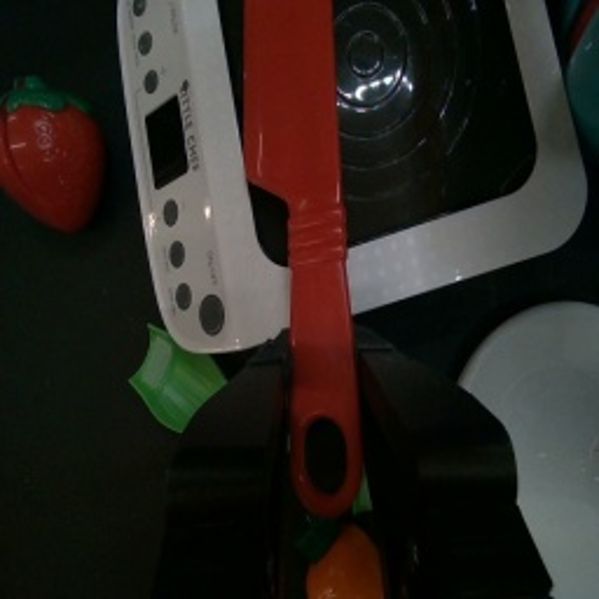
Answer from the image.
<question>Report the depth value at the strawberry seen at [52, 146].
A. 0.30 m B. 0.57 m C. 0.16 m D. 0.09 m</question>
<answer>C</answer>
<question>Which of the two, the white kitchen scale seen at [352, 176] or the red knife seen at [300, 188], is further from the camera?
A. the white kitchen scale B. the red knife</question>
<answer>A</answer>
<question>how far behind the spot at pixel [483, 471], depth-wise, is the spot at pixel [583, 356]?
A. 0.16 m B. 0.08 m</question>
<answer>B</answer>
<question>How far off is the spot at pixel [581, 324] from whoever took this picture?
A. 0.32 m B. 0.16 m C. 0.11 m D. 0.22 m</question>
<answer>B</answer>
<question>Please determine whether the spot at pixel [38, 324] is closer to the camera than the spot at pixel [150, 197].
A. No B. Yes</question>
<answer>A</answer>
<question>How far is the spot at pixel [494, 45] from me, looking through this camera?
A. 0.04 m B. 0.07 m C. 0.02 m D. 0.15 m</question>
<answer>D</answer>
